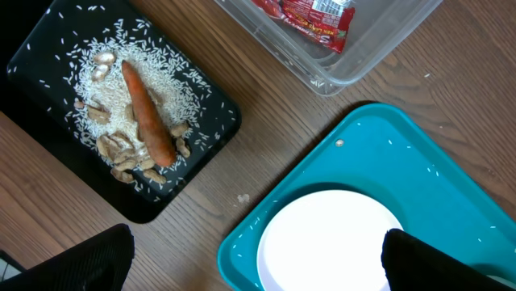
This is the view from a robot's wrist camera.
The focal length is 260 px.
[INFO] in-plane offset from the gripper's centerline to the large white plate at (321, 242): right 0.08 m, down 0.18 m
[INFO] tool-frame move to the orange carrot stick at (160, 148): left 0.11 m, down 0.06 m, forward 0.20 m
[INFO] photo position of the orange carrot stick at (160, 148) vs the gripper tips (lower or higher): higher
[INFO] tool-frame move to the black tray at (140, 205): left 0.15 m, down 0.14 m, forward 0.19 m
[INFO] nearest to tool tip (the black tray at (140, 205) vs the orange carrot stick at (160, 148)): the orange carrot stick
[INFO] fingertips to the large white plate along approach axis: 0.17 m
